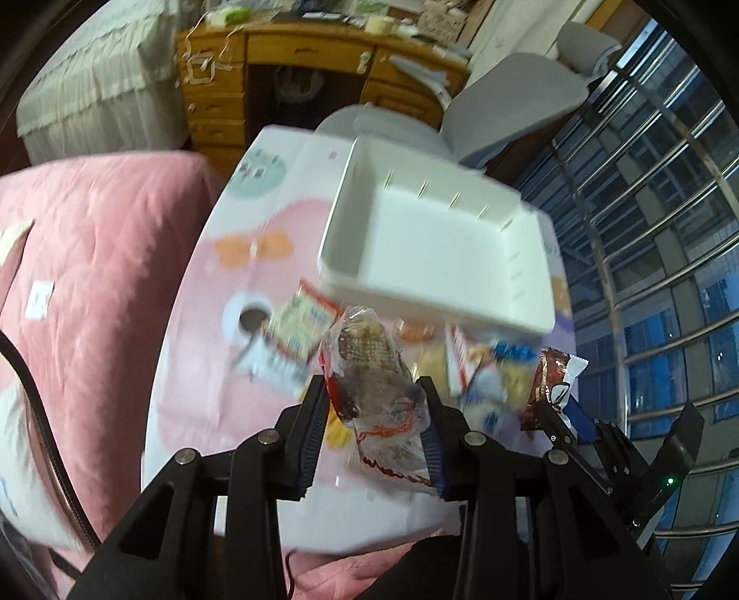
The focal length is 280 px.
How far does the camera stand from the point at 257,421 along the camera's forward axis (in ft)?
0.942

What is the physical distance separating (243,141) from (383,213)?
1133 mm

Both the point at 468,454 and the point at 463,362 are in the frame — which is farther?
the point at 463,362

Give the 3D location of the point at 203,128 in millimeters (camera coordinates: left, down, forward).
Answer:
(785, -889, 982)

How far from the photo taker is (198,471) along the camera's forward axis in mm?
61

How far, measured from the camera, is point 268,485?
6.1 cm

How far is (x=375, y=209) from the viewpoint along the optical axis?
1.374ft

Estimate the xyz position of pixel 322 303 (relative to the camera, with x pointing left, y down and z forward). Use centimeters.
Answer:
(5.3, -1.1, 33.3)

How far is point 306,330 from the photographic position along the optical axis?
0.320 metres

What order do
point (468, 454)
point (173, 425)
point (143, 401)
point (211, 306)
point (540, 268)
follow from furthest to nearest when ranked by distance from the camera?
point (143, 401)
point (540, 268)
point (211, 306)
point (173, 425)
point (468, 454)

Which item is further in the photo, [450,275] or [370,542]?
[450,275]

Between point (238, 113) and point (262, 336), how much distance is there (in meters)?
1.190

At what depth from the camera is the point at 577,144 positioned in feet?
1.730

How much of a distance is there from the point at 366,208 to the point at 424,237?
9.9cm

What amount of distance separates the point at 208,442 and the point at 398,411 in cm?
27.5

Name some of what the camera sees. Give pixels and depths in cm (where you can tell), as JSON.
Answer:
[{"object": "brown nutty cake", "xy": [370, 365], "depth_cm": 10.5}, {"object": "pink bed", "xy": [93, 259]}, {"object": "grey chair", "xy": [504, 102], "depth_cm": 50.4}]

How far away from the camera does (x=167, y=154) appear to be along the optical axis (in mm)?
508

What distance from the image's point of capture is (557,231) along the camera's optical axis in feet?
3.940
